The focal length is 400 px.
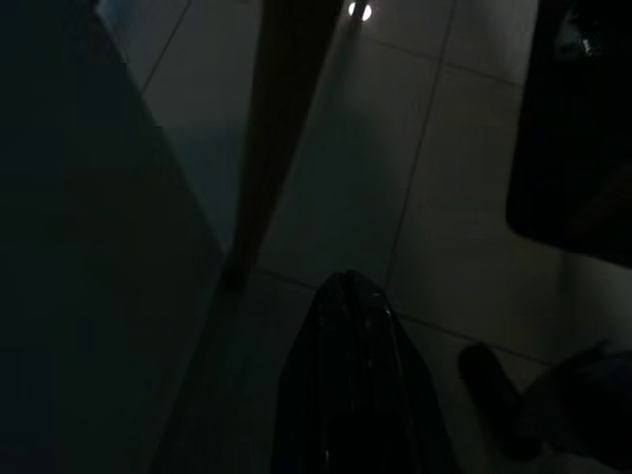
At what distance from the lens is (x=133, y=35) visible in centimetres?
84.8

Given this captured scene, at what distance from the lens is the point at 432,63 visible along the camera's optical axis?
2.924 ft

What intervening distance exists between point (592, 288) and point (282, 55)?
82.7 cm

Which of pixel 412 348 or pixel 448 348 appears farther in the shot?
pixel 448 348

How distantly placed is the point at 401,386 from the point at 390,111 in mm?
851

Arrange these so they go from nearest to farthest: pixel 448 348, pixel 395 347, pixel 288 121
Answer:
pixel 395 347
pixel 288 121
pixel 448 348

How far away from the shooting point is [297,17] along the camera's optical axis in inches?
9.87

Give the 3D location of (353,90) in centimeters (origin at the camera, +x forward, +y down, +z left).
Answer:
(85.6, -32.1, -8.0)

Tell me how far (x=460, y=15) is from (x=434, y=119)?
0.299m

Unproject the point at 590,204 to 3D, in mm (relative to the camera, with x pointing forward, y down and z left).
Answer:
(823, -70, -577)

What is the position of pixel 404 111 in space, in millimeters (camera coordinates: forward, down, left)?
(856, -276, -192)

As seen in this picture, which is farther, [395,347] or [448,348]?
[448,348]

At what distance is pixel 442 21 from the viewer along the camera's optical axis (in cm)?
92.4

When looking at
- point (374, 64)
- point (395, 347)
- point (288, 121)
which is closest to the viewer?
point (395, 347)

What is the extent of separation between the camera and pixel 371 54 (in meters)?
0.883

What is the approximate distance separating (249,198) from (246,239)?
11.6 centimetres

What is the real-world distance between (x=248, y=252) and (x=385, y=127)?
1.421ft

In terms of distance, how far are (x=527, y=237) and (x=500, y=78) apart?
37.3cm

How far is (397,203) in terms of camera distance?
801 mm

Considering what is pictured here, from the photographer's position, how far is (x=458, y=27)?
924mm

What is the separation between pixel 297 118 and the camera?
336 millimetres

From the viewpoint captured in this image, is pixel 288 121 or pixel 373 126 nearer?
pixel 288 121

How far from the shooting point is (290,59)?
280 mm
